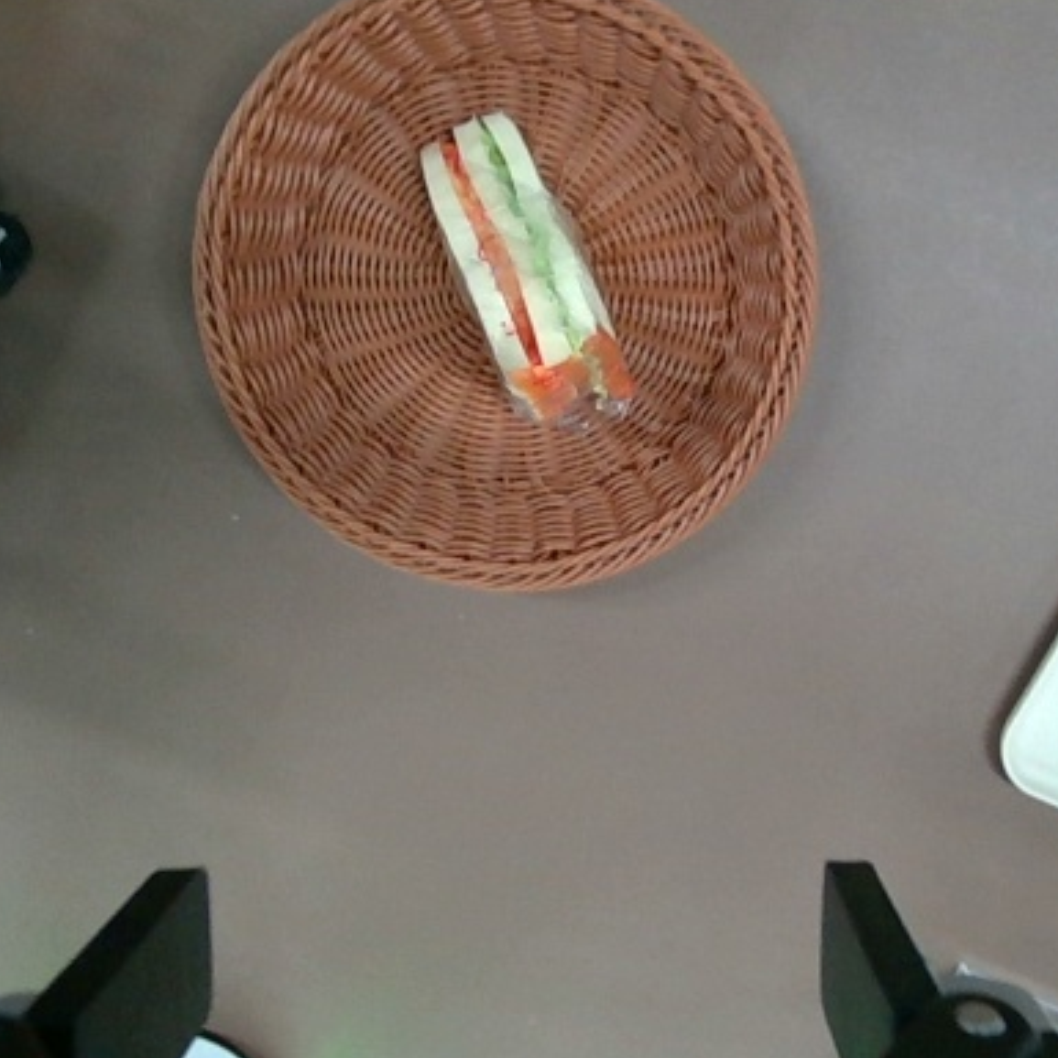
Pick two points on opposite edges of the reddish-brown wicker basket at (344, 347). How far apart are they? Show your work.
Actual size ≈ 28.8 cm
Opposite edges: (196, 274), (814, 274)
Size in the image = 814 - 196 = 618 px
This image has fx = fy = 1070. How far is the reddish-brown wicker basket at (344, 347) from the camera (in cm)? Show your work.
Depth = focal length * actual size / size in the image = 1070 * 28.8 / 618 = 49.9 cm
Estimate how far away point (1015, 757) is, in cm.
61.2
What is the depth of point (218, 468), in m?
0.572
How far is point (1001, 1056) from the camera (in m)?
0.097
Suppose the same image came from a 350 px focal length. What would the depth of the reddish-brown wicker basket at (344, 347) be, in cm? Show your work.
Depth = focal length * actual size / size in the image = 350 * 28.8 / 618 = 16.3 cm
